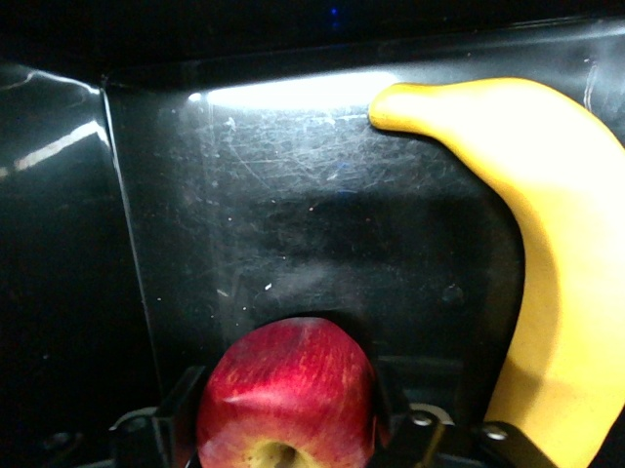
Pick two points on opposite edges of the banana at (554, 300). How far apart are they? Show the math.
True size ≈ 14.8 cm
Edges: (477, 80), (604, 440)
Size in pixels = √((604 − 477)² + (440 − 80)²) = 382 px
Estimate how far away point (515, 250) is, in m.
0.164
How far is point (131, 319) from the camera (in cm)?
18.1
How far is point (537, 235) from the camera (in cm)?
13.9
